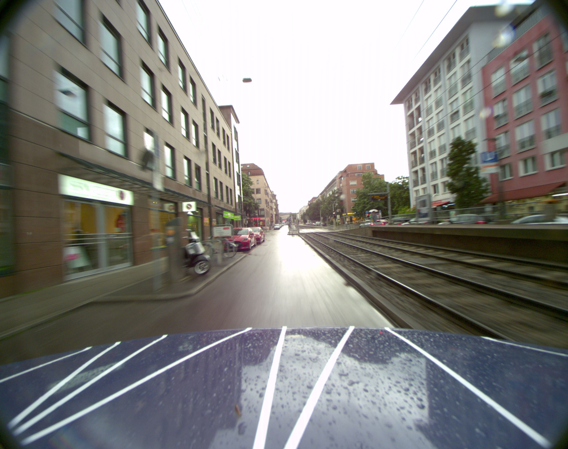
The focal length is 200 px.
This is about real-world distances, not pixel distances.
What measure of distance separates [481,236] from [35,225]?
48.0ft

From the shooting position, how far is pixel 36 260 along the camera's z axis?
16.8 feet

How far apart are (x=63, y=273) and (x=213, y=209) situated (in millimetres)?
12301

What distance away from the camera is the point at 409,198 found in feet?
125

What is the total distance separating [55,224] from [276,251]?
9.52 m

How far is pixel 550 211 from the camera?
7.37 m

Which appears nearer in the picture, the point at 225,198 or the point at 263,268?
the point at 263,268

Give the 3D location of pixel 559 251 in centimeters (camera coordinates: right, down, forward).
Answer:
(856, 78, 622)

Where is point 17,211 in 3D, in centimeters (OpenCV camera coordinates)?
(-649, -37, 484)

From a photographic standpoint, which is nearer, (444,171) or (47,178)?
(47,178)

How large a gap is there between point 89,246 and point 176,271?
12.8ft

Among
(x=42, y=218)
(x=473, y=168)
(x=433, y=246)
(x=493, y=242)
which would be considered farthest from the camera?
(x=473, y=168)

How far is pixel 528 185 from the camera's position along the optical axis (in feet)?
54.5

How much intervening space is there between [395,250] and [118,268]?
12.9 m

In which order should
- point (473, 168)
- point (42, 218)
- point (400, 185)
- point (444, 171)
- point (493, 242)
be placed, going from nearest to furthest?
point (42, 218)
point (493, 242)
point (473, 168)
point (444, 171)
point (400, 185)

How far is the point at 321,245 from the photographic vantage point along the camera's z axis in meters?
15.0

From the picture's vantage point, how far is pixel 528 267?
590 centimetres

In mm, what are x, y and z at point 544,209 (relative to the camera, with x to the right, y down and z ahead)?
(9819, -651, 7555)

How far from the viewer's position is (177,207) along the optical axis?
1196 centimetres

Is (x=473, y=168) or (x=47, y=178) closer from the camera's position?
(x=47, y=178)

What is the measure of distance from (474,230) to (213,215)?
17103 millimetres

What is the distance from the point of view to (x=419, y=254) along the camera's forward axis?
853cm

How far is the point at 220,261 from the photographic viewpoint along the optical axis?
8.15m
